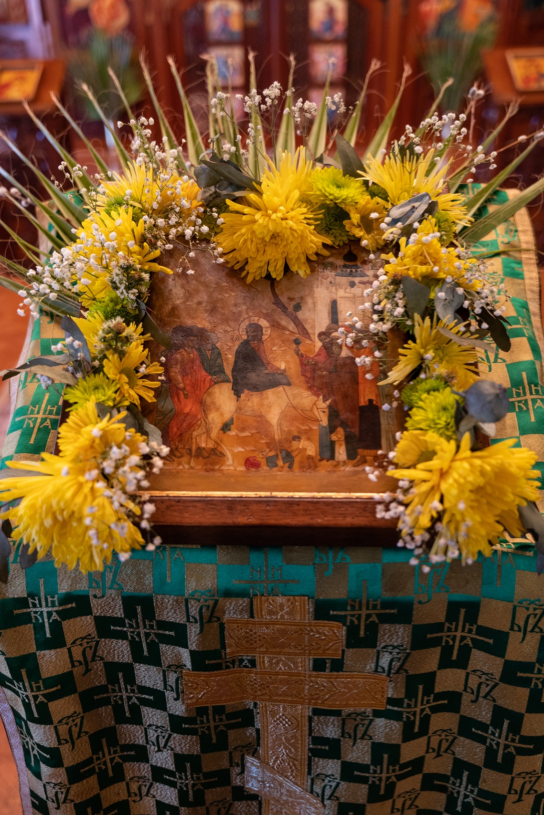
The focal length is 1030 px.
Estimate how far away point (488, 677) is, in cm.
88.3
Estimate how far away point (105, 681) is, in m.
0.92
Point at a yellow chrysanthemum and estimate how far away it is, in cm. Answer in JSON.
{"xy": [274, 225], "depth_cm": 84.8}
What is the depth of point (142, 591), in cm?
86.8
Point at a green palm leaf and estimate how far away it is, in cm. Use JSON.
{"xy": [188, 120], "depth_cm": 103.6}
